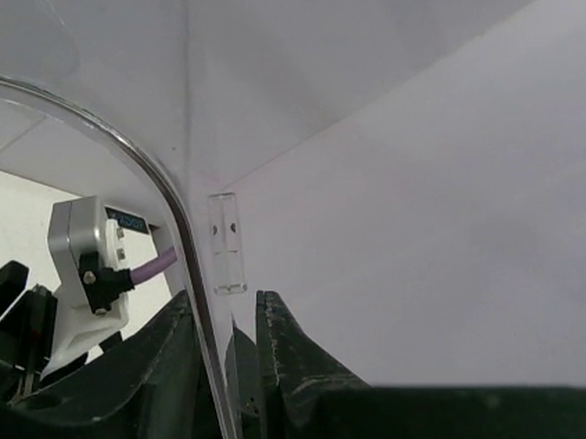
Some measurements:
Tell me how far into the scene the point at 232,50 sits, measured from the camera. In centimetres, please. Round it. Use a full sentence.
Along the camera's viewing axis, the point at 232,50 is 66 centimetres out.
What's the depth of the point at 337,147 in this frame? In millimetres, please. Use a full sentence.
The depth of the point at 337,147 is 901 millimetres.
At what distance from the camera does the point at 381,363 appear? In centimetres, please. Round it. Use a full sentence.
The depth of the point at 381,363 is 80 centimetres.
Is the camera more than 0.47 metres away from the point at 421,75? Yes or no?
yes
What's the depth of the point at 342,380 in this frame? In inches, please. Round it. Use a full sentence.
Looking through the camera, the point at 342,380 is about 3 inches away.
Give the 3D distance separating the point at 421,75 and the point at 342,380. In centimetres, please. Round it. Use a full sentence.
The distance separating the point at 421,75 and the point at 342,380 is roughly 84 centimetres.
